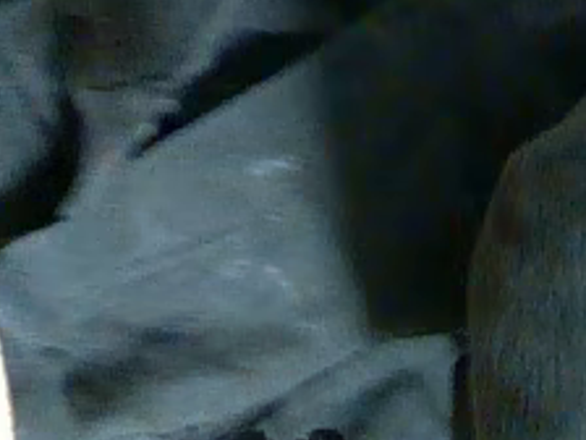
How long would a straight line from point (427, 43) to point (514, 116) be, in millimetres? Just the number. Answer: 27
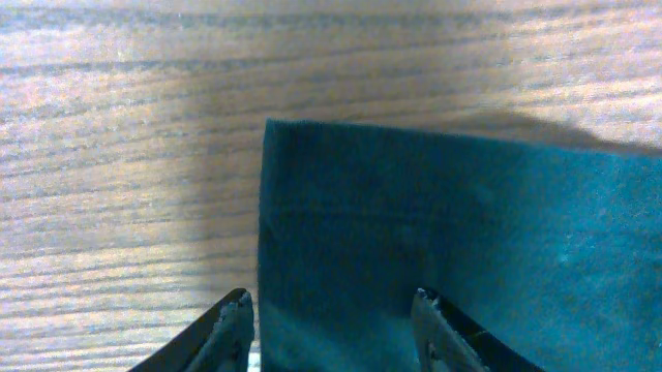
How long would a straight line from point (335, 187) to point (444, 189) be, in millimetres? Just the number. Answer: 31
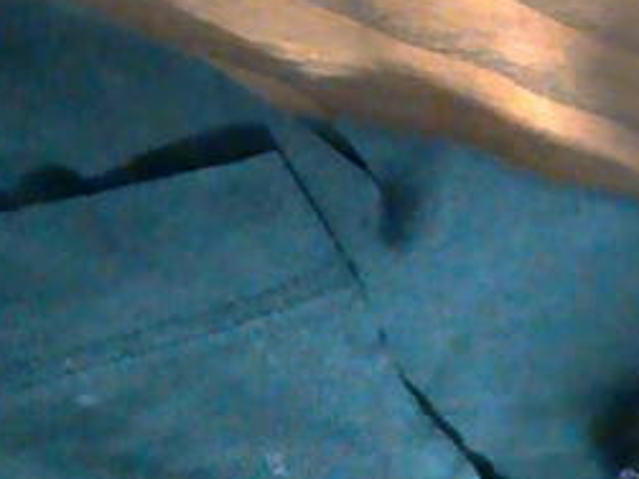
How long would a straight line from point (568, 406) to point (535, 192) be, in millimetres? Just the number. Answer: 51
